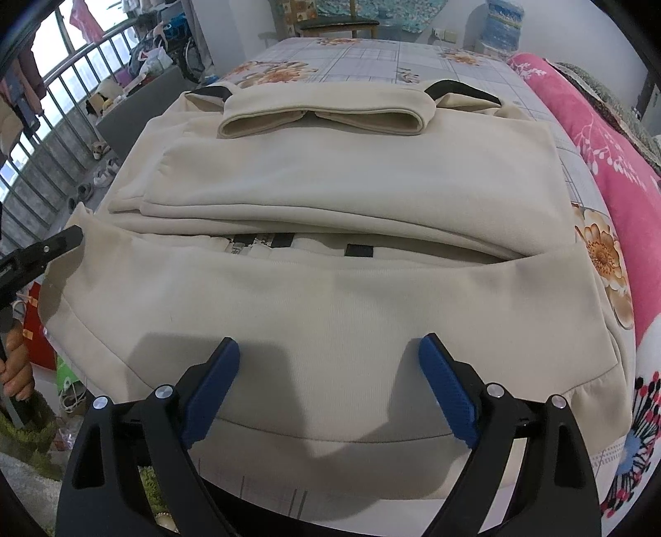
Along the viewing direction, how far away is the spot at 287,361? ~0.113 metres
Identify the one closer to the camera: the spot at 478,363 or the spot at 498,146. the spot at 478,363
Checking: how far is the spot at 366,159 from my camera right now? ~0.158 metres
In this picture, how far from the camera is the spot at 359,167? ~0.153 metres
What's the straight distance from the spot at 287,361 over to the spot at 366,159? ~0.134 metres
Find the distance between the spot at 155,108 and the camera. ~0.918 metres
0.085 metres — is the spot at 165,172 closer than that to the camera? no
